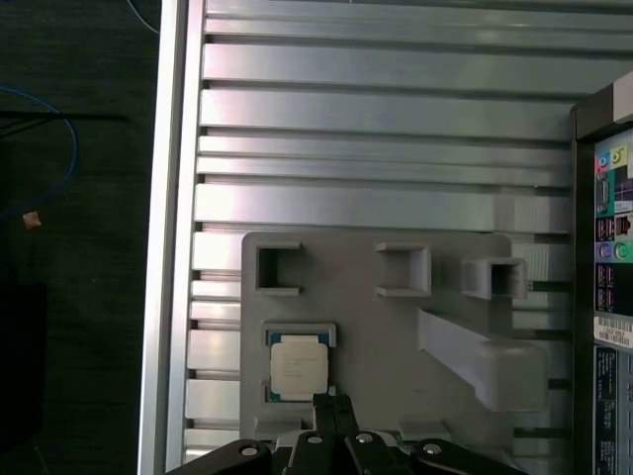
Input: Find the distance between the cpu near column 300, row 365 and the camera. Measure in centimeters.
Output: Approximately 29.4 centimeters.
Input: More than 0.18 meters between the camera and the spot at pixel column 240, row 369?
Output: Yes.
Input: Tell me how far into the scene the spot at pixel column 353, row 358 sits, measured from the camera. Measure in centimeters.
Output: Approximately 31.0 centimeters.
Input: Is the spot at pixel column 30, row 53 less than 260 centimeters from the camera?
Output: Yes.
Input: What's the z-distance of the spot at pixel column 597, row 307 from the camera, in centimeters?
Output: Approximately 29.8 centimeters.
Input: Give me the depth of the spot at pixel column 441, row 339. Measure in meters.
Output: Approximately 0.263 meters.
